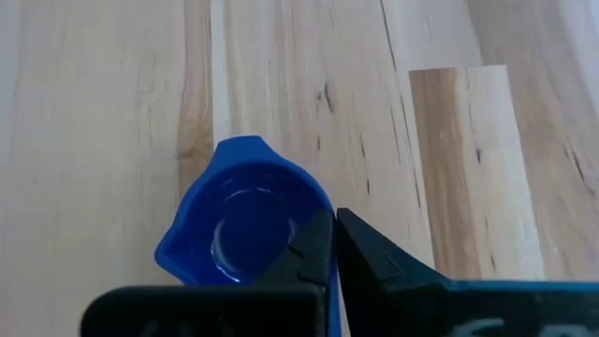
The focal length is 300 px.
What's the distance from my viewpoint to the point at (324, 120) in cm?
13.3 cm
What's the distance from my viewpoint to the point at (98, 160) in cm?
13.0 cm
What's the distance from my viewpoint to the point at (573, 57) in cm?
13.7 cm
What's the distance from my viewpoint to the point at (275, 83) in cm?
13.6 cm
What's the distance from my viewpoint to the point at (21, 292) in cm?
12.2 cm
